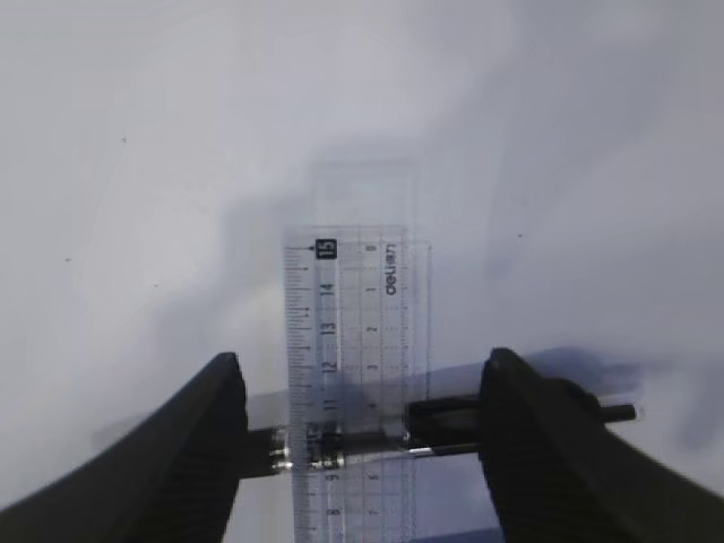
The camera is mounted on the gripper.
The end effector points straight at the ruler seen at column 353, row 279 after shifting 0.001 meters left and 0.007 meters up.
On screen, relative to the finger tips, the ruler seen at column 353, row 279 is higher.
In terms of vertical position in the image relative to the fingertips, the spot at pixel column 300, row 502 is further down.
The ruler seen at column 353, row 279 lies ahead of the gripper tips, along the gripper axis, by 0.027 meters.
